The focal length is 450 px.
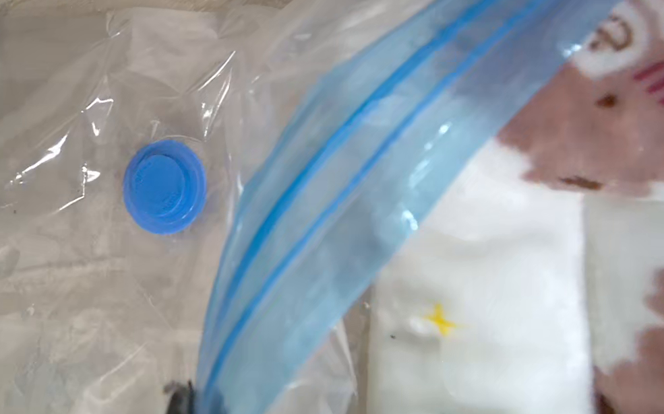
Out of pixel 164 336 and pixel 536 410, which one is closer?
pixel 536 410

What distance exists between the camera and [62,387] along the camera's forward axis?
0.831 ft

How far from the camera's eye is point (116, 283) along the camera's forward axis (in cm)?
26.2

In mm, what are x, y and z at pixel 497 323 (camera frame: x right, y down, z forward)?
(58, 40, 203)

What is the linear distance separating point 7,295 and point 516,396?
27.6 centimetres

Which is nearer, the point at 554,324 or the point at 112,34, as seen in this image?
the point at 554,324

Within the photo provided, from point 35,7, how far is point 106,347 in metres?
0.23

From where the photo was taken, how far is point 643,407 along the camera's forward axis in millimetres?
196

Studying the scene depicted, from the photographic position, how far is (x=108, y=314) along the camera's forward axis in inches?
10.24

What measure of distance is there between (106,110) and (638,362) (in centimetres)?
28.2

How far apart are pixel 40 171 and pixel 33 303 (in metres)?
0.08

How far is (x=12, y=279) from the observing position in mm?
256

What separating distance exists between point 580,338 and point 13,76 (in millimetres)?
344

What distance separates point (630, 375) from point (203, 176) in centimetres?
19.5

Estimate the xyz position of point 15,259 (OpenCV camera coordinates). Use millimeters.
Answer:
(-204, 35, 258)

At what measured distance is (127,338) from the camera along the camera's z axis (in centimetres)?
26.0

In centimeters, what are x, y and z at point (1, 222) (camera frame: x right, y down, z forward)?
(-21.9, 1.2, 25.9)

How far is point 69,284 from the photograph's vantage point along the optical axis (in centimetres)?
25.9

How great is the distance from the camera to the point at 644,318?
7.69 inches

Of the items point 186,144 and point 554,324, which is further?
point 186,144

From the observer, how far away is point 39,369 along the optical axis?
25.3 cm
